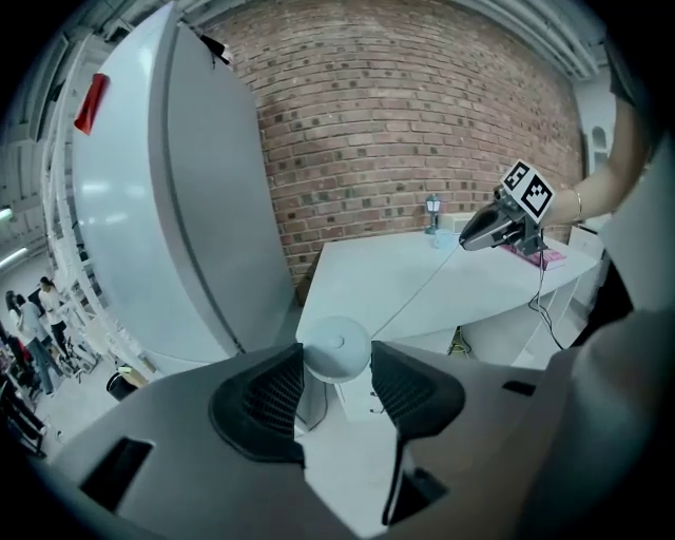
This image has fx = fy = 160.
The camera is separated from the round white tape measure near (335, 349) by 101 mm.
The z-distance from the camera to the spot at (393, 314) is 284 mm.
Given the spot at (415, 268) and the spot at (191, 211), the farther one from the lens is the spot at (415, 268).
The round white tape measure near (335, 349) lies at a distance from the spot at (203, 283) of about 296 mm.
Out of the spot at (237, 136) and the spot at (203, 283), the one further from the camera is the spot at (237, 136).
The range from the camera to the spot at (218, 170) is 306 mm.
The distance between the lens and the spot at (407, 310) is 287 mm.
